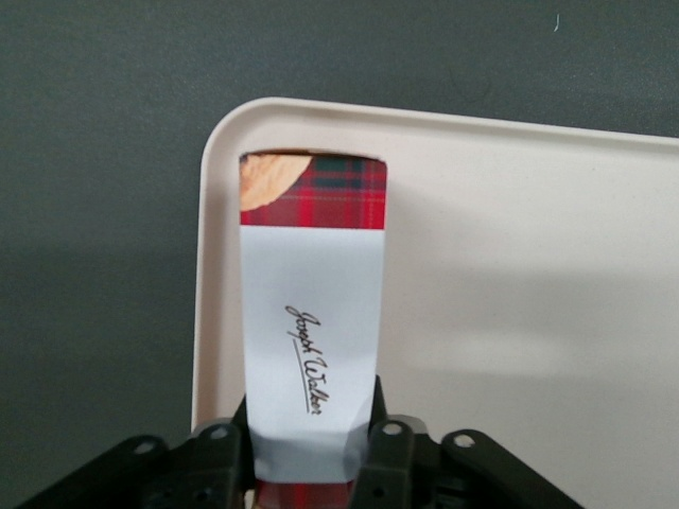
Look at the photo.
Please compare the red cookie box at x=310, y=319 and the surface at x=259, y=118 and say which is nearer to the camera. the red cookie box at x=310, y=319
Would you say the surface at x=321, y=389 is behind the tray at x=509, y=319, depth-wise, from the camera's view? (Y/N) N
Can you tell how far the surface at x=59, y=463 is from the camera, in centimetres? 23.5 cm
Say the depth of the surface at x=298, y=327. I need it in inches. 4.6 in
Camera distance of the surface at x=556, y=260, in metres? 0.203 m
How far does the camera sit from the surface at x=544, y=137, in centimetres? 19.1 cm
